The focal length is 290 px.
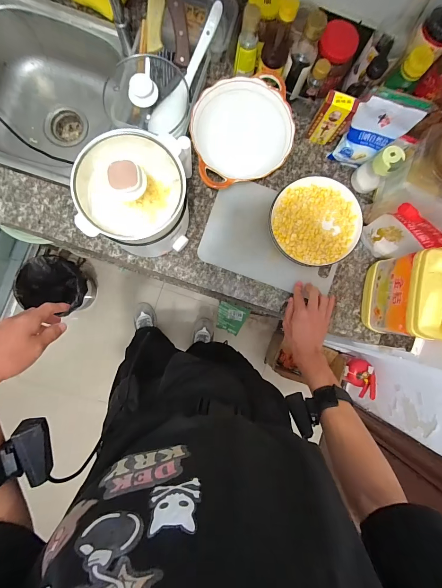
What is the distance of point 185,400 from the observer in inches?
16.62

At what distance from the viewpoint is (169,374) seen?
0.505 meters

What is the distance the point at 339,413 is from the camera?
1.435 feet

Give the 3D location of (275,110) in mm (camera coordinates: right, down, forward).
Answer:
(106, -359, 570)

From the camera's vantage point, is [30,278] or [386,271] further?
[30,278]

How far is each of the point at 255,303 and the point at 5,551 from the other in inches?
19.96

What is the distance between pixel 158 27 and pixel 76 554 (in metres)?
0.772

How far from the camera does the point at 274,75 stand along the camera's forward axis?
1.914 feet

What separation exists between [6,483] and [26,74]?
0.902 meters

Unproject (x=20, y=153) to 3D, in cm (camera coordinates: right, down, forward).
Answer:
(-52.5, -36.9, 75.7)

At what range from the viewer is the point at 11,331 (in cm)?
33.8

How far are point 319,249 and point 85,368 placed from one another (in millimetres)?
1205

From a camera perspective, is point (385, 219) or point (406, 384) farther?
point (406, 384)

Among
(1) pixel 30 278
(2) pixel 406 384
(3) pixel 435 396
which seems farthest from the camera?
(1) pixel 30 278

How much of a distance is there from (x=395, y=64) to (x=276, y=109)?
0.231m

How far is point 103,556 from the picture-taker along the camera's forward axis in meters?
0.196

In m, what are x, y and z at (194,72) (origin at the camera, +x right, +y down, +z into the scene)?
(-0.052, -0.434, 0.569)

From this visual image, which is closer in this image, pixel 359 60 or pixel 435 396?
pixel 359 60

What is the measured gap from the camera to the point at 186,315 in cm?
138.2

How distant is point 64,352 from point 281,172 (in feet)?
3.983

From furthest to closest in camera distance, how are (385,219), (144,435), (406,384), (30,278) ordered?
(30,278)
(406,384)
(385,219)
(144,435)

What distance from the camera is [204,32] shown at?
0.555 meters

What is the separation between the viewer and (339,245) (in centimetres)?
59.0
